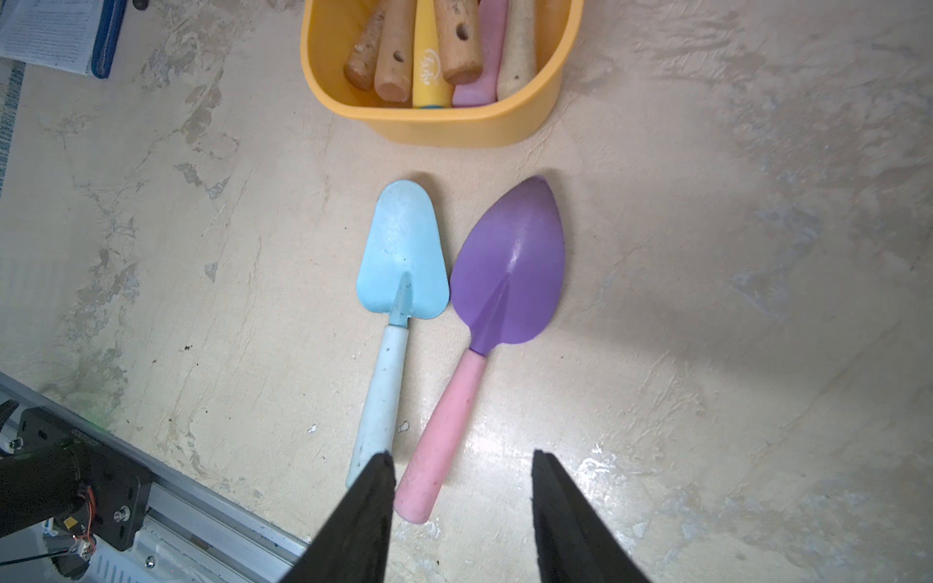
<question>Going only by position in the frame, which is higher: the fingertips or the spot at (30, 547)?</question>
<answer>The fingertips are higher in the frame.</answer>
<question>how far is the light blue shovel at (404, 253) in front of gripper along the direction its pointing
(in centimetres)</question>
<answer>I'd say 16.9 centimetres.</answer>
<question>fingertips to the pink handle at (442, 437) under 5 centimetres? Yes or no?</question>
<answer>No.</answer>
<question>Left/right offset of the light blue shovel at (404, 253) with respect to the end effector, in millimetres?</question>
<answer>44 millimetres to the left or so.</answer>
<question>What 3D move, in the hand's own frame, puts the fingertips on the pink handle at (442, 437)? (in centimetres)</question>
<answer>It's 1.2 centimetres to the left, 8.5 centimetres down and 8.5 centimetres forward in the gripper's frame.</answer>
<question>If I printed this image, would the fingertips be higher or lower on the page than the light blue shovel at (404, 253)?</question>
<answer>In the image, the fingertips appear lower than the light blue shovel at (404, 253).</answer>
